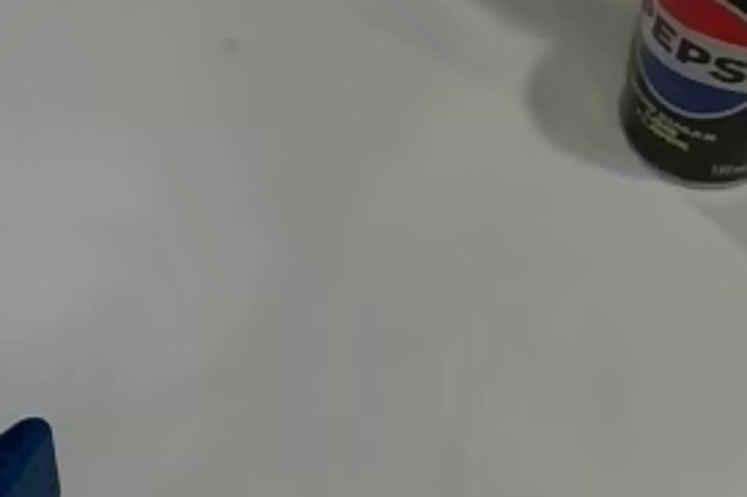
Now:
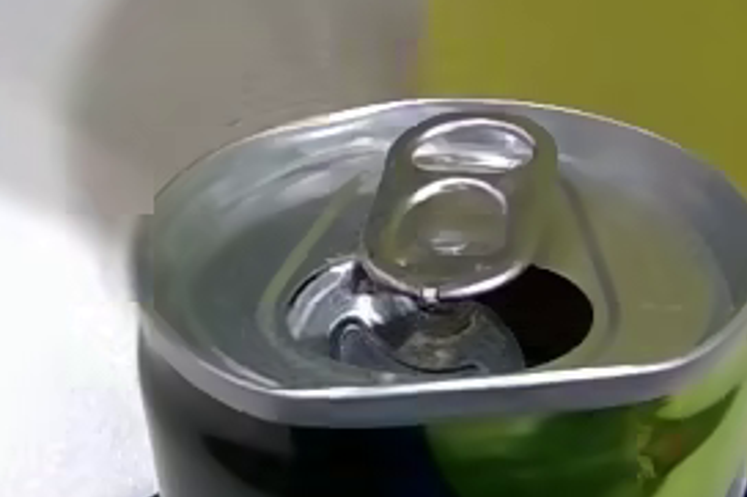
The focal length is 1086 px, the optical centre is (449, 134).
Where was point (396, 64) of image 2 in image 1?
out of view
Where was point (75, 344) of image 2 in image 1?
[422, 2]
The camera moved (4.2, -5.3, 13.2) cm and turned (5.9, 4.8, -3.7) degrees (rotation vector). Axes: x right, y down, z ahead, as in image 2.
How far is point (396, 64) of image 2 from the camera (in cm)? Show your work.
Same point in image 1: out of view, so can't triangulate
Depth by eye ≈ 29.6 cm
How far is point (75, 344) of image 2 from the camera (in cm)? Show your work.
Same point in image 1: (422, 2)
Lens distortion: small
With the camera's turn undone = (422, 2) rotated by (-5.9, -4.8, 3.7) degrees = (336, 110)
Shift in x = 336 − 75 = 261 px
Pixels from centre = 336 − 449 = -113 px
Depth = (focal length × move right − pixels from centre × move ahead) / shift = (1086 × 4.2 − (-113) × 13.2) / 261 = (4561.2 − (-1491.6)) / 261 = 6052.8 / 261 = 23.2 cm
